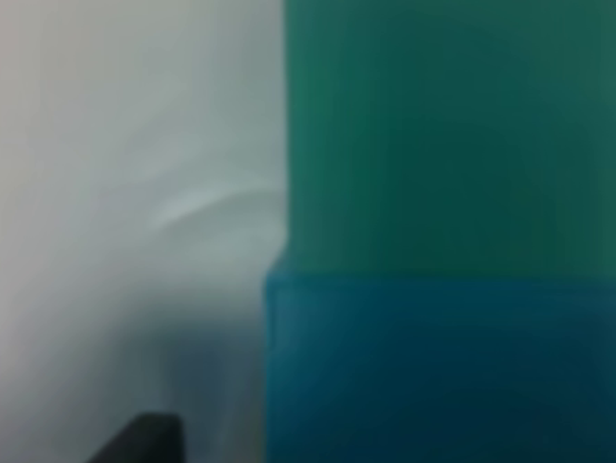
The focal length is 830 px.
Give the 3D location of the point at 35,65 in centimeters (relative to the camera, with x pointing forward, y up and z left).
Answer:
(12.5, 2.4, 4.0)

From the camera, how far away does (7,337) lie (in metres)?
0.13

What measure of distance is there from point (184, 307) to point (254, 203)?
0.02 meters

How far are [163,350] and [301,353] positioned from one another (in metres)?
0.04

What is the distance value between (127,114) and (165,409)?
45mm

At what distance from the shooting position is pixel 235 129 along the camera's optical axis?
4.88 inches

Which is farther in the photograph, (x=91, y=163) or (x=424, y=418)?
(x=91, y=163)

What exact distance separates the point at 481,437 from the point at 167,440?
0.152ft

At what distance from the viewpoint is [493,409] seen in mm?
97

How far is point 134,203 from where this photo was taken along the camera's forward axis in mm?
126

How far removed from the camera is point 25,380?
130mm

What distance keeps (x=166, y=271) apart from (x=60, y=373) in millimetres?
23

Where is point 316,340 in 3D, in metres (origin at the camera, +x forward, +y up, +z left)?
(0.099, -0.013, -0.001)

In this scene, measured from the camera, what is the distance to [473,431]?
9.8cm

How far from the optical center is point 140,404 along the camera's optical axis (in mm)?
128

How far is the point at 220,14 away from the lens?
122mm

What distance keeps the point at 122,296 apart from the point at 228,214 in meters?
0.02

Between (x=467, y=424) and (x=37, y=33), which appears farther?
(x=37, y=33)

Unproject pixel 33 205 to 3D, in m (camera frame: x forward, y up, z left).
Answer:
(0.127, 0.004, 0.041)

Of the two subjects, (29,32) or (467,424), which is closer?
(467,424)

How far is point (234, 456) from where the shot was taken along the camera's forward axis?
129mm
